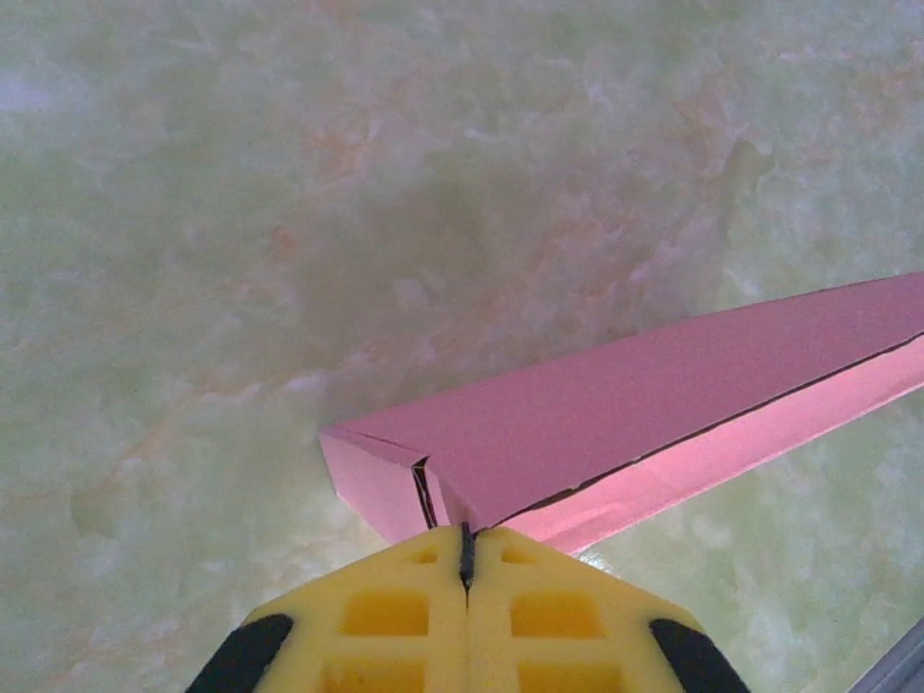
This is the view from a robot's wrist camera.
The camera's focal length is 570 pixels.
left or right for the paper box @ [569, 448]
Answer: Right.
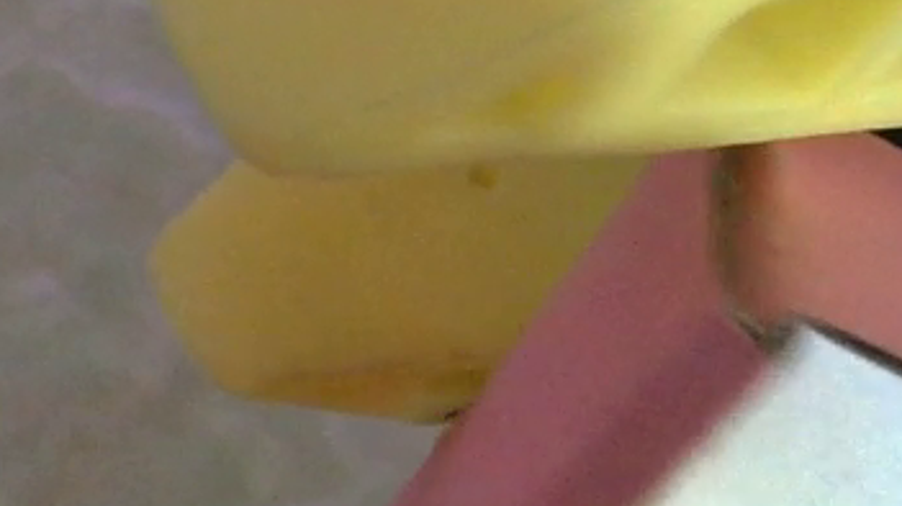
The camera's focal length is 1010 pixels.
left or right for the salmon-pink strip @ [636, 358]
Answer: Right.
